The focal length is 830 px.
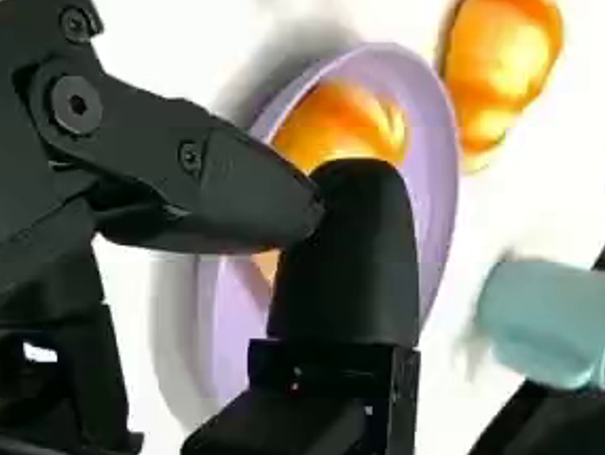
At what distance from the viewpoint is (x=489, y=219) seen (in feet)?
1.86

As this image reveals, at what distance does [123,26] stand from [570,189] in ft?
1.60

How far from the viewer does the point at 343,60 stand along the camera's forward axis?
1.115ft

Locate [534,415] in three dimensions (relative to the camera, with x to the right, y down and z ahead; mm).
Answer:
(314, 256, 1108)

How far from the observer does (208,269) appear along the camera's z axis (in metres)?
0.30

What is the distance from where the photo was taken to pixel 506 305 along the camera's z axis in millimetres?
575

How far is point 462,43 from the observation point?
44.8cm

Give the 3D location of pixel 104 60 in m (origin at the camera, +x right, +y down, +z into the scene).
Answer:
(-0.063, -0.053, 0.273)

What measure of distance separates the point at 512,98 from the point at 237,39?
0.19m

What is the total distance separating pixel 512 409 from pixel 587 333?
2.043 ft

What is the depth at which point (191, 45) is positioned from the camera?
30.5cm

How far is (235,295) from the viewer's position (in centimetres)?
34.7

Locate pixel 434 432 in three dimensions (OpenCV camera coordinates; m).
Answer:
(0.095, 0.148, 0.586)

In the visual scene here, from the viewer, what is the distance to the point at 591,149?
699 millimetres

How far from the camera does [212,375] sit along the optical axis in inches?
12.30
